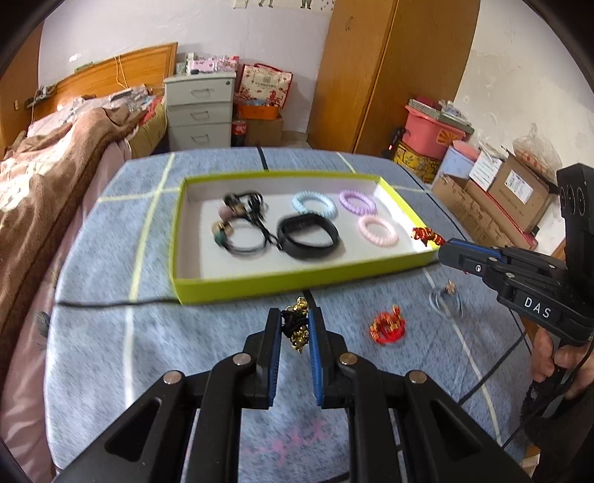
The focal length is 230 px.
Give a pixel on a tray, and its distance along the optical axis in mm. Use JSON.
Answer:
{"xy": [260, 288], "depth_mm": 176}

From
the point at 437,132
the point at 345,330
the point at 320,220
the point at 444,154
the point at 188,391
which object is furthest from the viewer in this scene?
the point at 444,154

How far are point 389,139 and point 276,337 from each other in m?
1.235

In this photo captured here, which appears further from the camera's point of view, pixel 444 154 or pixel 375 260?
pixel 444 154

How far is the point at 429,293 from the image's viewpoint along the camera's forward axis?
0.732 ft

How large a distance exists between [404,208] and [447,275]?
10.7 centimetres

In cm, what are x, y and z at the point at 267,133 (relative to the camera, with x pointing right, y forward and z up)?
(-18.2, 144.7, 86.8)

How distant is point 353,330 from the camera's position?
180 mm

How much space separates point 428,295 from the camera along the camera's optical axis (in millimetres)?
220

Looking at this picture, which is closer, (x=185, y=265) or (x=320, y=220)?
(x=185, y=265)

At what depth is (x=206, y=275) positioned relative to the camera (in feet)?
0.627

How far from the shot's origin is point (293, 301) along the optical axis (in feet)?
0.629

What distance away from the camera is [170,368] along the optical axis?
134 mm

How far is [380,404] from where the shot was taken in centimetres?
5.5

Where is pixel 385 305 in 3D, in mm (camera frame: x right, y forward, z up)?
(88, 203, -48)

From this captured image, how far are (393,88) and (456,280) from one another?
1.025 meters

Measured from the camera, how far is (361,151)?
1.067 meters

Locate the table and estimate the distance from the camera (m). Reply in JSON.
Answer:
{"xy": [111, 353], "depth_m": 0.123}

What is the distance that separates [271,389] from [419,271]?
23.5 centimetres

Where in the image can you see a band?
(308,242)
